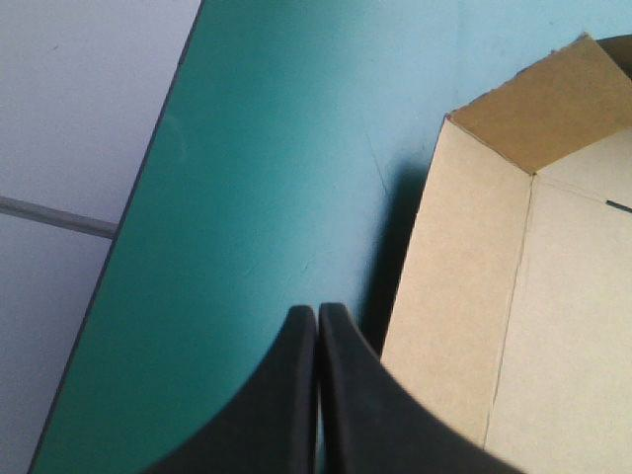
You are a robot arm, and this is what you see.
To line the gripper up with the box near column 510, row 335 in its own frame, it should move 13.8 centimeters right and 12.9 centimeters down.
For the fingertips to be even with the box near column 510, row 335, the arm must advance 18.8 centimeters.
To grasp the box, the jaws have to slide right.
